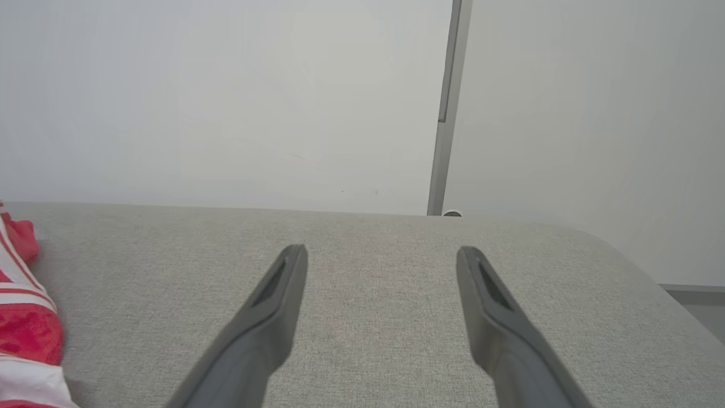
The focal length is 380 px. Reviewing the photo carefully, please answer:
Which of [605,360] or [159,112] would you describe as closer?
[605,360]

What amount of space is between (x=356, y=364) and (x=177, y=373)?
118 millimetres

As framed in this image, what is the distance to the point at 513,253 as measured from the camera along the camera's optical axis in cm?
39.8

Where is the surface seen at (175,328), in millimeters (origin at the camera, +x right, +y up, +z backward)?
(-139, -93, -291)

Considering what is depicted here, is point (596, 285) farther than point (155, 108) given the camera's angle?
No

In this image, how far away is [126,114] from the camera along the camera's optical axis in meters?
0.58

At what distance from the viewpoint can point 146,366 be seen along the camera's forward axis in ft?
0.86

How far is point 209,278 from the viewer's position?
34.3cm

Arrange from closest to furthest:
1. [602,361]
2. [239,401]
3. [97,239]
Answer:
[239,401], [602,361], [97,239]

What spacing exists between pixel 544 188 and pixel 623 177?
139mm

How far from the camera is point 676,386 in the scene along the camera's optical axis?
249 millimetres

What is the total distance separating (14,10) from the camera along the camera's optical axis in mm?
530

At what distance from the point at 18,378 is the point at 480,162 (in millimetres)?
603

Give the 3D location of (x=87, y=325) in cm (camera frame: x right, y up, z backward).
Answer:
(-20.8, -9.2, -29.3)

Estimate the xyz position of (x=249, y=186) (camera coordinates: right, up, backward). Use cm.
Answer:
(-18.4, 2.9, -62.8)

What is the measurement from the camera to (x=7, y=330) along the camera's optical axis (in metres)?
0.26

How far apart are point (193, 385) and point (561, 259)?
0.40 meters

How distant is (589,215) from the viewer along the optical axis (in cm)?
67.5

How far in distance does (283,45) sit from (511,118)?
0.38m

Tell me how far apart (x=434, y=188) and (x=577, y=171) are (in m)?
0.25

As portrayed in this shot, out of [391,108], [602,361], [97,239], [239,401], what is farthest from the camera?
[391,108]

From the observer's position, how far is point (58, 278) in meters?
0.34

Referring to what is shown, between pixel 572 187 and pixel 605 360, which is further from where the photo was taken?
pixel 572 187
